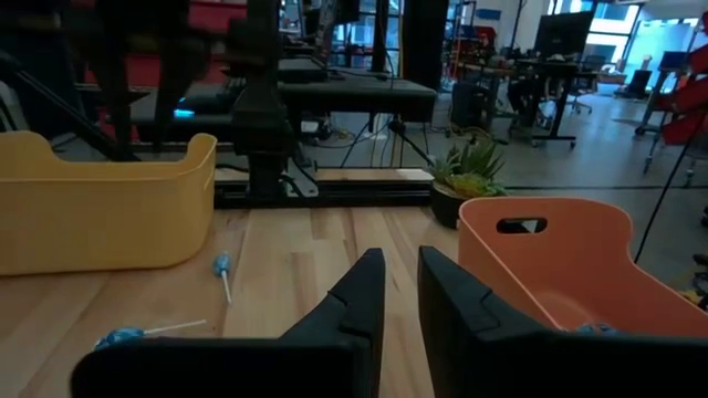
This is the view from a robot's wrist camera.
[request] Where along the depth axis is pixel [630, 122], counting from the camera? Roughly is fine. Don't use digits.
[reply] Four hundred sixty centimetres
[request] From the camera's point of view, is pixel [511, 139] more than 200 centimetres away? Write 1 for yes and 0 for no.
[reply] 1
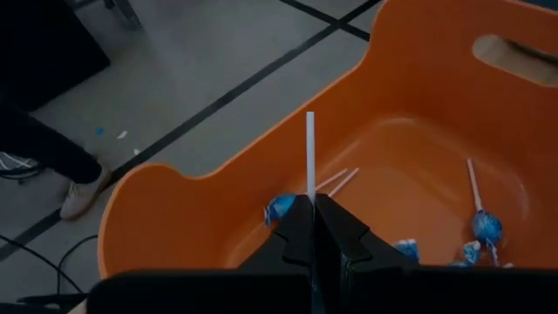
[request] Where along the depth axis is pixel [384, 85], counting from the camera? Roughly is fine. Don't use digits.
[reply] Twenty-five centimetres
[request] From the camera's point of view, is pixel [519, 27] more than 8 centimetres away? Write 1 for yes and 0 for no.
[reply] 1
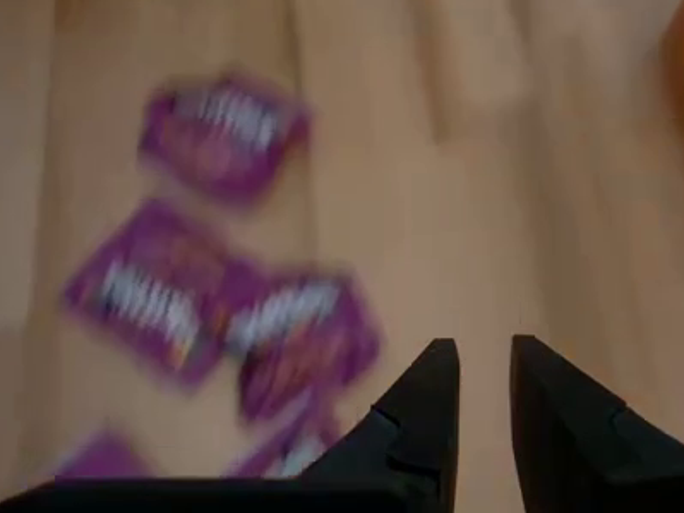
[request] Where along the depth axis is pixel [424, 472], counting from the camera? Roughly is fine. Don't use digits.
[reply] Six centimetres
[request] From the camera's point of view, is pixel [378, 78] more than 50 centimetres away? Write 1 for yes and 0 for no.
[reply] 0
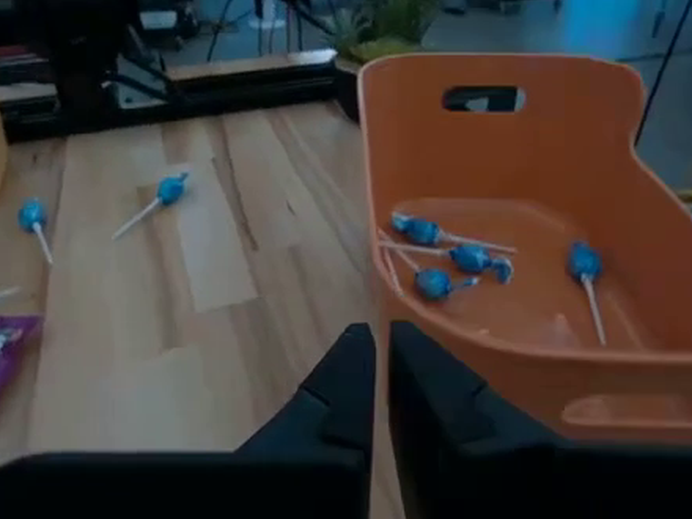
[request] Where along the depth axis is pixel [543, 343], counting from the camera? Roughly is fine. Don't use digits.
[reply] Thirty-one centimetres
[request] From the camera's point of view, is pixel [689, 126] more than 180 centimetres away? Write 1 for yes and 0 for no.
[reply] 1
